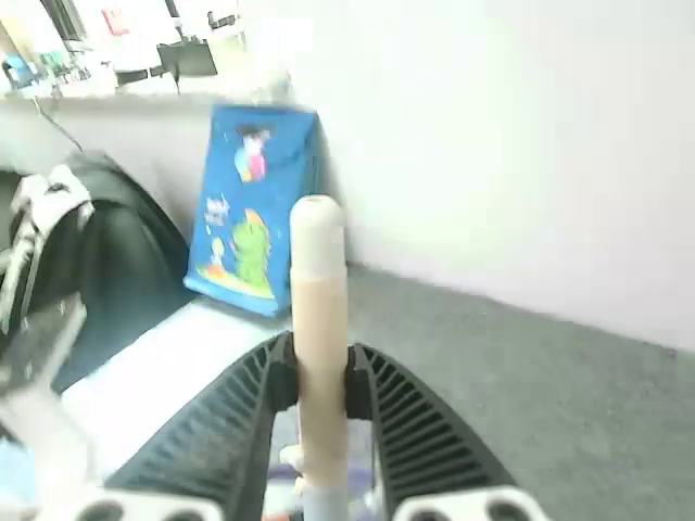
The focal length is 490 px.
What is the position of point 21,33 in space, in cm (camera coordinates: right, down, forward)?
(-87.5, -59.3, 126.1)

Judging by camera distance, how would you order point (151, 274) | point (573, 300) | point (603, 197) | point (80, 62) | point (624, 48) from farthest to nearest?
point (80, 62) → point (151, 274) → point (573, 300) → point (603, 197) → point (624, 48)

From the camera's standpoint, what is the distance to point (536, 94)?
1.469 ft

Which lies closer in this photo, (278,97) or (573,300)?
(573,300)

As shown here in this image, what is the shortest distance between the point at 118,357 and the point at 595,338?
59.6cm

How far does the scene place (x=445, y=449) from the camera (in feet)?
0.290

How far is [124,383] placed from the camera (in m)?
0.618

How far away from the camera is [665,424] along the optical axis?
1.349 ft

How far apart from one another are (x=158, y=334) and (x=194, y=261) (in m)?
0.123

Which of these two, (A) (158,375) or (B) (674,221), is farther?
(A) (158,375)

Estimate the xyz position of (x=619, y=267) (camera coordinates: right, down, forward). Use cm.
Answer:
(25.4, 0.6, 47.7)

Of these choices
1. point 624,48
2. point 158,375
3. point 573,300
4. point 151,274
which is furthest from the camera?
point 151,274

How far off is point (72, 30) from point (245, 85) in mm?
894

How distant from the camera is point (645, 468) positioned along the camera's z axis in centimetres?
38.5

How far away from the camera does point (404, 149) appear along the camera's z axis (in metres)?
0.574

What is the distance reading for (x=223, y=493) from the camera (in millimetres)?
77

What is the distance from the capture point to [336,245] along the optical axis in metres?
0.112

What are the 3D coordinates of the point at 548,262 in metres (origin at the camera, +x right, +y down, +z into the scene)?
(0.204, 0.001, 0.525)

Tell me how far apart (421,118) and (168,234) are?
21.96 inches

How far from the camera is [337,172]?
0.665m

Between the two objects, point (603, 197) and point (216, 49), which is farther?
point (216, 49)

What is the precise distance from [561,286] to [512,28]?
0.868 ft

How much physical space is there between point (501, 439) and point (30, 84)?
4.870 ft
